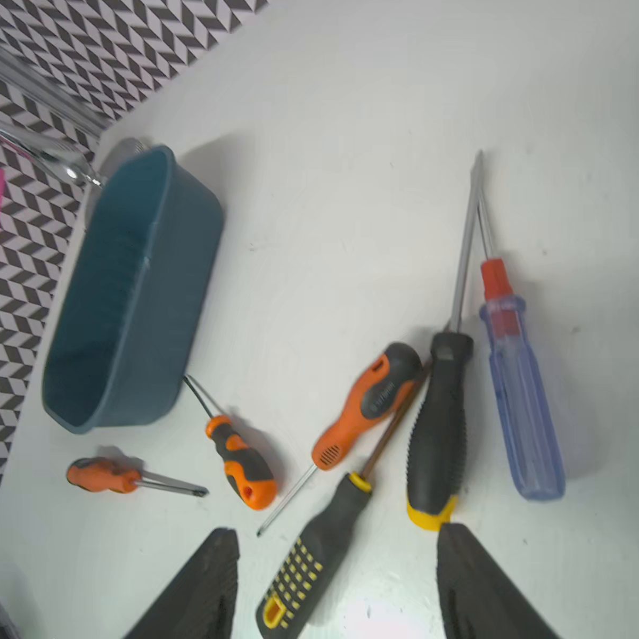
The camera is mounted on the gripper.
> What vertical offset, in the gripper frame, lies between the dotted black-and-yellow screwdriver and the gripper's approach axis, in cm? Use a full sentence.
In the wrist camera image, the vertical offset of the dotted black-and-yellow screwdriver from the gripper's pointing line is 10.3 cm down.
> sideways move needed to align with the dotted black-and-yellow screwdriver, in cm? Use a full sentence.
To line the gripper up with the dotted black-and-yellow screwdriver, it needs to move 1.3 cm to the left.
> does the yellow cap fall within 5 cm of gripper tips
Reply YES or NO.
NO
